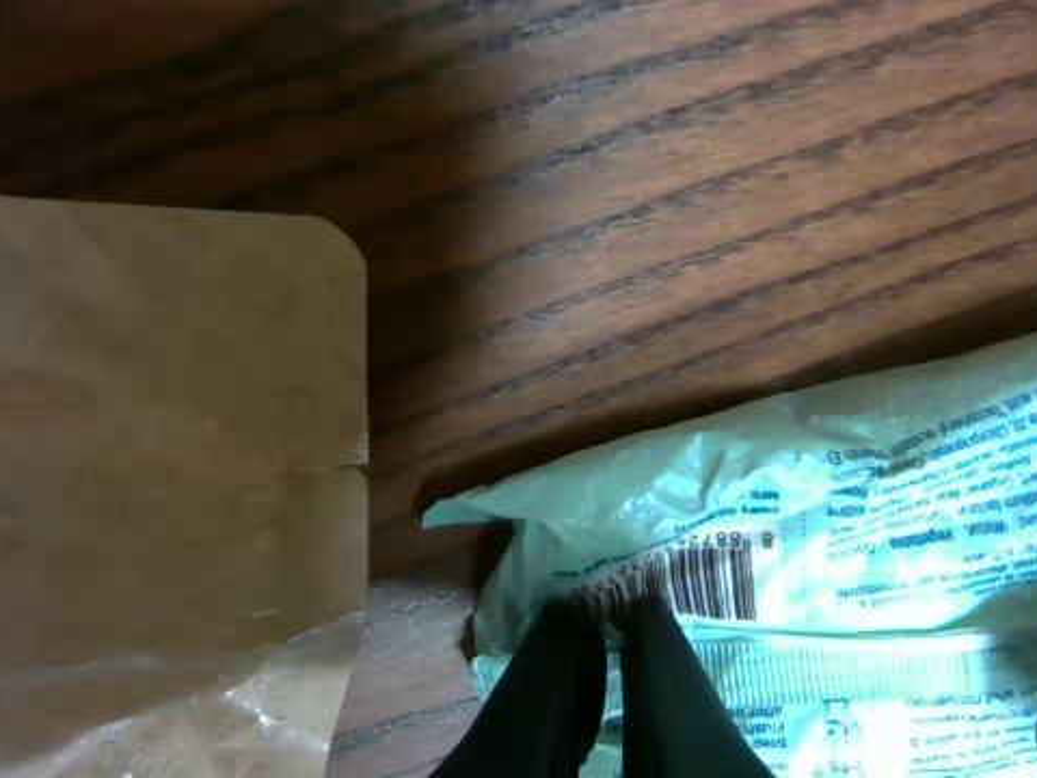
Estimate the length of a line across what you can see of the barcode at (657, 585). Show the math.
Actual span: about 2.3 cm
Opposite edges: (584, 589), (752, 582)
Span in the image = sqrt((752 - 584)^2 + (589 - 582)^2) = 168 px
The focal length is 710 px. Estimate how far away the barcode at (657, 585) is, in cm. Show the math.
Depth = focal length * actual span / span in the image = 710 * 2.3 / 168 = 9.7 cm
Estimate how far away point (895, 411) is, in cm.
9.8
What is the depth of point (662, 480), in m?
0.092
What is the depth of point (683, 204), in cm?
8.5
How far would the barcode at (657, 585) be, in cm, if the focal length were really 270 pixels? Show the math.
Depth = focal length * actual span / span in the image = 270 * 2.3 / 168 = 3.7 cm
